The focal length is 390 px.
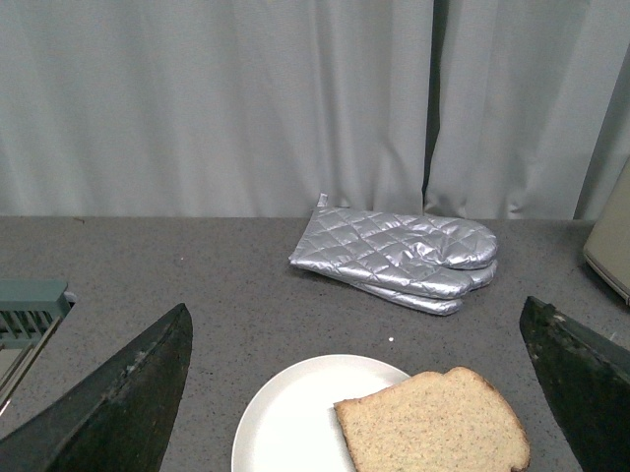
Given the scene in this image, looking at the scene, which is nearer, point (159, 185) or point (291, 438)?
point (291, 438)

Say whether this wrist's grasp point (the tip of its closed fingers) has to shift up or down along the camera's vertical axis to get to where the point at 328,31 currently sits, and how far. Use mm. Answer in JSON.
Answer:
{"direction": "up", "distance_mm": 284}

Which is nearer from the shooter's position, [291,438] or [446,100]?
[291,438]

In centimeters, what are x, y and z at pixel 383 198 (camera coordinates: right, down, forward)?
(10.9, -6.9, 62.3)

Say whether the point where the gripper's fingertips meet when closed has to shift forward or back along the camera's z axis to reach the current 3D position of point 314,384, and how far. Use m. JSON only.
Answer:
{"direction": "forward", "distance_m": 0.278}

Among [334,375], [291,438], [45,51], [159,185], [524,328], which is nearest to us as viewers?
[524,328]

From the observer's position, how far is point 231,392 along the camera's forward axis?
37.7 cm

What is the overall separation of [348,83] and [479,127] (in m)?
0.197

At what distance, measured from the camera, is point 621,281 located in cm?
48.5

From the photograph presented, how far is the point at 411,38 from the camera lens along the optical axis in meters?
0.484

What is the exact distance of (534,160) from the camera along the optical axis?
60.0cm

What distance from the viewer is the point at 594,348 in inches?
3.01

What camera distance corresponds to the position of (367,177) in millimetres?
613

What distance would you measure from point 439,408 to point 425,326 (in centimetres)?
13.4

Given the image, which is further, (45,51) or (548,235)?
(548,235)

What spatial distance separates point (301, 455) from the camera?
1.067 feet

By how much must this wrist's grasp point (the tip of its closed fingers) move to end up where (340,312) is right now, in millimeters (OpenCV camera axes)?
(20, 66, 370)

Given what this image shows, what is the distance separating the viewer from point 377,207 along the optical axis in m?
0.635

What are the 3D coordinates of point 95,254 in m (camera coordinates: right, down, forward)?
(-0.309, 0.018, 0.552)

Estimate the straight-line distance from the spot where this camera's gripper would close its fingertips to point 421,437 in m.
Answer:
0.265

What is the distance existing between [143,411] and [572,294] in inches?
22.44

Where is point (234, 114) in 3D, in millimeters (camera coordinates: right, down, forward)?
(-112, -179, 551)

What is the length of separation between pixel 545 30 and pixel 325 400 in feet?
1.742

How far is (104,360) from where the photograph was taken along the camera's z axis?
15.94 inches

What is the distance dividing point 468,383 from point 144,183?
0.526 meters

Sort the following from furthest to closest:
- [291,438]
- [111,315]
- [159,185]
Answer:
[159,185]
[111,315]
[291,438]

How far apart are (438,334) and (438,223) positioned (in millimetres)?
178
